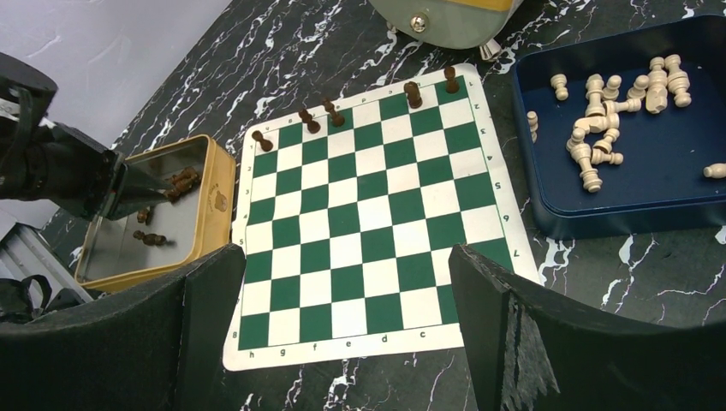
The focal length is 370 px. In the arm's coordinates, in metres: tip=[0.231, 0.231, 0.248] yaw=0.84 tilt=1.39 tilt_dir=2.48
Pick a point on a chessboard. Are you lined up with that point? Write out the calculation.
Chessboard: pixel (382, 188)
Spot straight below the gripper: (439, 341)
Gap right in the picture ≈ -0.046 m
Gap up in the picture ≈ 0.171 m
Picture right, in the arm's axes = (cos(yaw), sin(yaw)) = (cos(0.84), sin(0.84)) = (0.667, 0.745)
Picture up, in the arm's axes = (-sin(yaw), cos(yaw)) = (-0.745, 0.667)
Move = gap right · picture right + gap up · picture up = -0.046 · (0.667, 0.745) + 0.171 · (-0.745, 0.667) = (-0.158, 0.080) m
New position = tip + move = (0.231, 0.231) + (-0.158, 0.080) = (0.073, 0.311) m
Distance to move = √((-0.158)² + 0.080²) = 0.177 m
Lined up (within 0.02 m)? 0.177 ≥ 0.02, so no
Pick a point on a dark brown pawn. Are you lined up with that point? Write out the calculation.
Dark brown pawn: pixel (412, 92)
Spot straight below the gripper: (439, 341)
Gap right in the picture ≈ 0.005 m (as if seen from straight overhead; perspective puts the point's pixel left of the landing spot)
Gap up in the picture ≈ 0.277 m
Picture right, in the arm's axes = (cos(yaw), sin(yaw)) = (cos(0.84), sin(0.84)) = (0.667, 0.745)
Picture up, in the arm's axes = (-sin(yaw), cos(yaw)) = (-0.745, 0.667)
Move = gap right · picture right + gap up · picture up = 0.005 · (0.667, 0.745) + 0.277 · (-0.745, 0.667) = (-0.203, 0.188) m
New position = tip + move = (0.231, 0.231) + (-0.203, 0.188) = (0.028, 0.419) m
Distance to move = √((-0.203)² + 0.188²) = 0.277 m
Lined up (within 0.02 m)? 0.277 ≥ 0.02, so no
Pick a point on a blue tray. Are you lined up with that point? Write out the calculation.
Blue tray: pixel (663, 170)
Spot straight below the gripper: (439, 341)
Gap right in the picture ≈ 0.223 m
Gap up in the picture ≈ 0.134 m
Picture right, in the arm's axes = (cos(yaw), sin(yaw)) = (cos(0.84), sin(0.84)) = (0.667, 0.745)
Picture up, in the arm's axes = (-sin(yaw), cos(yaw)) = (-0.745, 0.667)
Move = gap right · picture right + gap up · picture up = 0.223 · (0.667, 0.745) + 0.134 · (-0.745, 0.667) = (0.049, 0.256) m
New position = tip + move = (0.231, 0.231) + (0.049, 0.256) = (0.280, 0.487) m
Distance to move = √(0.049² + 0.256²) = 0.261 m
Lined up (within 0.02 m)? 0.261 ≥ 0.02, so no
